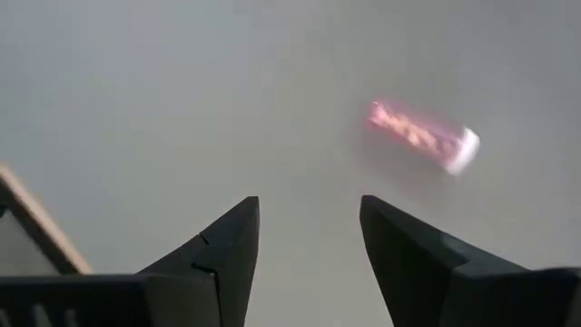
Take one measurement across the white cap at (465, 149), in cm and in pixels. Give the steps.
Physical size: about 3.0 cm
Edges: (452, 175), (474, 133)
Size in pixels = sqrt((474 - 452)^2 + (175 - 133)^2) = 47 px
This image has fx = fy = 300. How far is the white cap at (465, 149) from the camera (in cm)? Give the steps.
Distance from the camera = focal length * physical size / size in pixels = 300 * 3.0 / 47 = 19.1 cm
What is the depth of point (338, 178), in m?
0.218
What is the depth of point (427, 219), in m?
0.201
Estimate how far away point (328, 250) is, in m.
0.221
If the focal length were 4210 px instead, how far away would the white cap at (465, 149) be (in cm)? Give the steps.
Distance from the camera = focal length * physical size / size in pixels = 4210 * 3.0 / 47 = 268.7 cm
